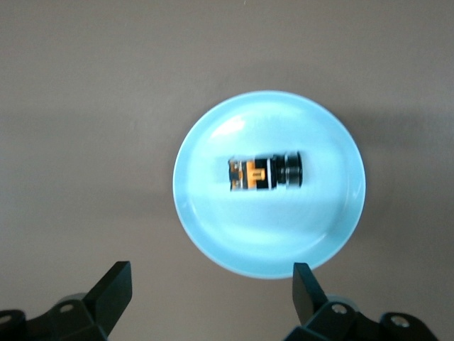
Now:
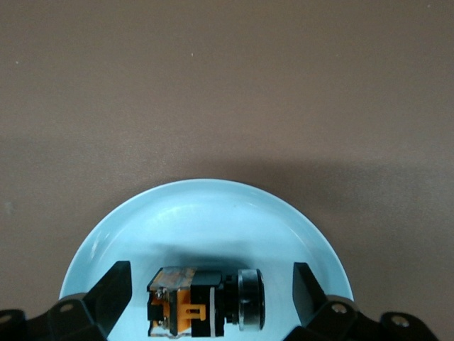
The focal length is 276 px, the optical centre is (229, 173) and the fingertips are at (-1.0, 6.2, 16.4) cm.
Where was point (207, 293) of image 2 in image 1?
[265, 162]
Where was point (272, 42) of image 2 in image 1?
out of view
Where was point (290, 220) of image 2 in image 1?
[325, 122]
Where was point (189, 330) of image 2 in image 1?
[255, 187]
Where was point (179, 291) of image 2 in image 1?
[248, 162]
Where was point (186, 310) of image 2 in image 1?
[253, 173]
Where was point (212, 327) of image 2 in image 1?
[269, 183]
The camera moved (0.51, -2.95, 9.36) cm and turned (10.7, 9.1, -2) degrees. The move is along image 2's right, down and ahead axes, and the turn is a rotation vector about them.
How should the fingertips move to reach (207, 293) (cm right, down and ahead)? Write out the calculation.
Match in image 1: (265, 162)
Lens distortion: small
Corrected for the turn = (265, 162) rotated by (-10.7, -9.1, 2) degrees = (220, 214)
Parallax in y = 214 - 293 = -79 px
Pixels from centre = 214 - 173 = 41 px
Depth = (focal length × move down - pixels from centre × move ahead) / parallax = (276 × (-2.95) - 41 × 9.36) / (-79) = (-814.2 - 383.76) / (-79) = -1197.96 / (-79) = 15.2 cm
Right of the camera = (x - centre x) × depth / focal length = (207 - 229) × 15.2 / 276 = -1.2 cm
Down from the camera = (y - centre y) × depth / focal length = (293 - 173) × 15.2 / 276 = 6.6 cm
From the fingertips = (right, down, depth) - fingertips = (-1.2, 6.6, 15.2) - (-1.0, 6.2, 16.4) = (-0.2, 0.4, -1.2) cm
If I closed now, would that point be between the fingertips? yes
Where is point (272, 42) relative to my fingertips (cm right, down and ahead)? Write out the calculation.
Match in image 1: out of view, so can't triangulate
Estimated depth ≈ 18.9 cm
Right of the camera = (x - centre x) × depth / focal length = (272 - 229) × 18.9 / 276 = 2.9 cm
Down from the camera = (y - centre y) × depth / focal length = (42 - 173) × 18.9 / 276 = -9.0 cm
From the fingertips = (right, down, depth) - fingertips = (2.9, -9.0, 18.9) - (-1.0, 6.2, 16.4) = (3.9, -15.2, 2.5) cm
If I closed now, would that point be between the fingertips? no
